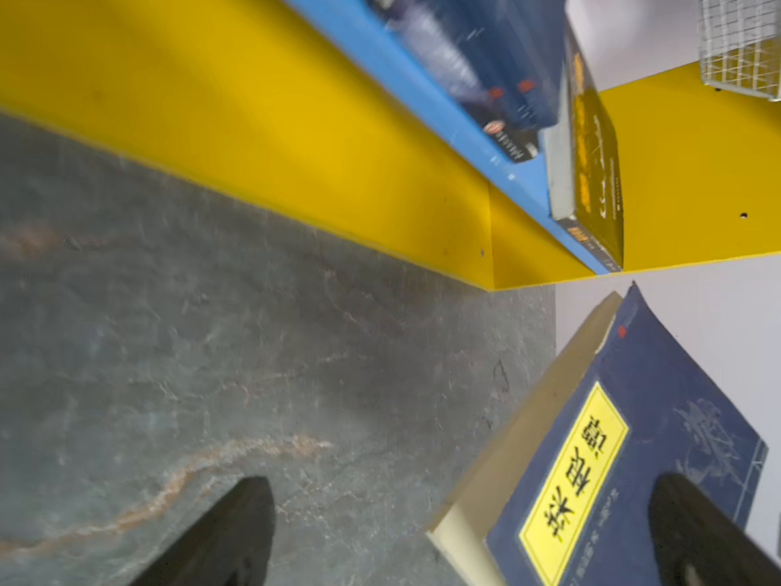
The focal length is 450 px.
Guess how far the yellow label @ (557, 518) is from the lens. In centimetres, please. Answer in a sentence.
From the lens, the yellow label @ (557, 518) is about 19.1 cm away.
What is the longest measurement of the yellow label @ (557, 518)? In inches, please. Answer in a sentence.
Measured along its longest side, the yellow label @ (557, 518) is about 3.4 in.
